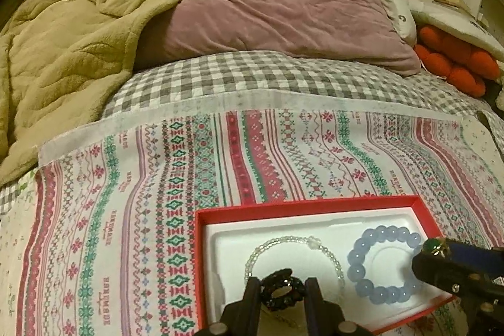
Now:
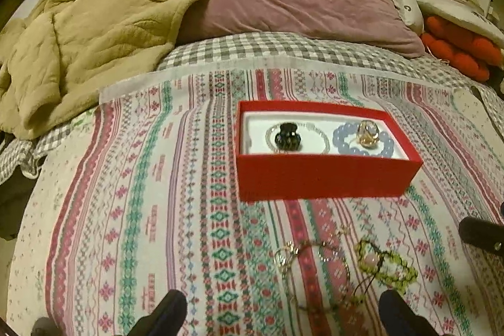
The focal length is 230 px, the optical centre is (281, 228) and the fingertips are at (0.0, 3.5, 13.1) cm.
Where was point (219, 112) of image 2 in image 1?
[177, 186]
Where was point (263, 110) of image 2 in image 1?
[237, 220]
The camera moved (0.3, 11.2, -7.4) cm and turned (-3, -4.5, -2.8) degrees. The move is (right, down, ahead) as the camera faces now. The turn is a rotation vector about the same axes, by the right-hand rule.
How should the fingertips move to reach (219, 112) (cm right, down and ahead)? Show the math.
Match in image 1: (177, 186)
Lens distortion: too large to triangulate
Estimated depth ≈ 27.9 cm
Right of the camera ≈ -8.4 cm
Down from the camera ≈ -15.9 cm
From the fingertips = (right, down, depth) − fingertips = (-8.4, -15.9, 27.9) − (0.0, 3.5, 13.1) = (-8.4, -19.4, 14.8) cm
Between the fingers? no
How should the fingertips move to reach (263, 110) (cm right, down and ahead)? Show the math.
Match in image 1: (237, 220)
Lens distortion: too large to triangulate
Estimated depth ≈ 22.2 cm
Right of the camera ≈ -1.9 cm
Down from the camera ≈ -12.6 cm
From the fingertips = (right, down, depth) − fingertips = (-1.9, -12.6, 22.2) − (0.0, 3.5, 13.1) = (-1.9, -16.1, 9.1) cm
Between the fingers? no
